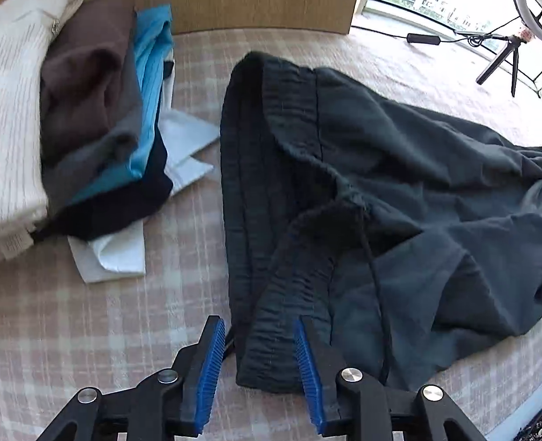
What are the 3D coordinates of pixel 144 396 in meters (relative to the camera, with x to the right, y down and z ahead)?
(-0.034, 0.047, 0.057)

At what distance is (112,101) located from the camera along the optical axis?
0.128m

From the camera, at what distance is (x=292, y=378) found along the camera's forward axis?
0.446 feet

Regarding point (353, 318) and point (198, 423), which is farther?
point (353, 318)

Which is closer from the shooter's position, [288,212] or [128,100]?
[128,100]

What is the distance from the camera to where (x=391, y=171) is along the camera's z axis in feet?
0.708

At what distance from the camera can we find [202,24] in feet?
0.905

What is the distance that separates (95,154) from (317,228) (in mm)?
135

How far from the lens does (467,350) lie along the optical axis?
0.564 feet

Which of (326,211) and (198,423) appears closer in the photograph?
(198,423)

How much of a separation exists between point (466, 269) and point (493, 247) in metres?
0.060

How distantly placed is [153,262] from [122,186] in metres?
0.056

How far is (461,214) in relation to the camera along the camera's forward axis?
0.719 ft

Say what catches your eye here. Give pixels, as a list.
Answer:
- tripod (515,42)

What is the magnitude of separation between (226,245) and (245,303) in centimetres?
4.0

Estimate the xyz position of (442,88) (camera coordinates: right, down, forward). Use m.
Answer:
(0.258, -0.206, 0.321)

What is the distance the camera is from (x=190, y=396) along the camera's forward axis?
0.063 m

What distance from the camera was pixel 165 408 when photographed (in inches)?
2.24
